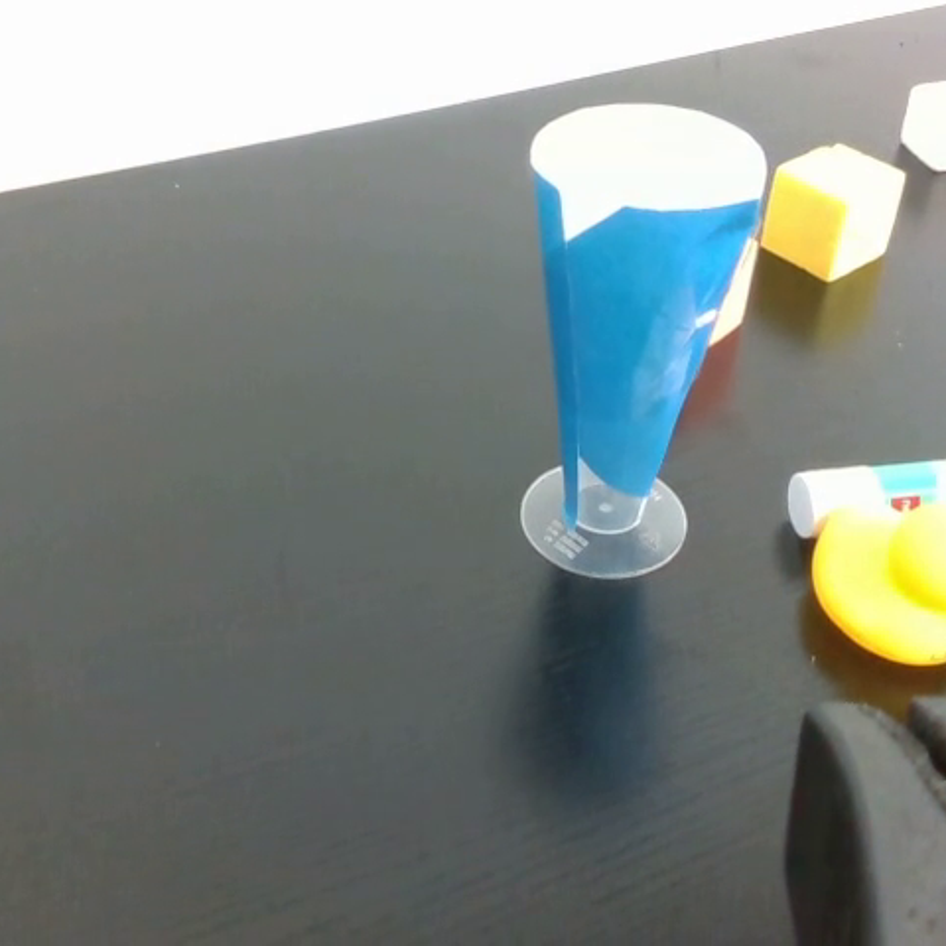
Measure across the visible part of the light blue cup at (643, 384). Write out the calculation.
True size ≈ 13.7 cm
Edges: (639, 573), (649, 104)
Apparent size = sqrt((649 - 639)^2 + (573 - 104)^2) = 469 px
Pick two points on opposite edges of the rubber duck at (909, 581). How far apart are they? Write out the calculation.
True size ≈ 4.1 cm
Edges: (909, 511), (909, 663)
Apparent size = 663 - 511 = 152 px
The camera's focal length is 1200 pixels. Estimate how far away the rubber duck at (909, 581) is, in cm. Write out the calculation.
Depth = focal length * true size / apparent size = 1200 * 4.1 / 152 = 32.4 cm
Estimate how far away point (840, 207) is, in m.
0.477
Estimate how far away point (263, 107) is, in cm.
61.8
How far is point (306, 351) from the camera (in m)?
0.463
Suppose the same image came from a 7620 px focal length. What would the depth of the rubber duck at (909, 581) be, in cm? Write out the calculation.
Depth = focal length * true size / apparent size = 7620 * 4.1 / 152 = 205.5 cm
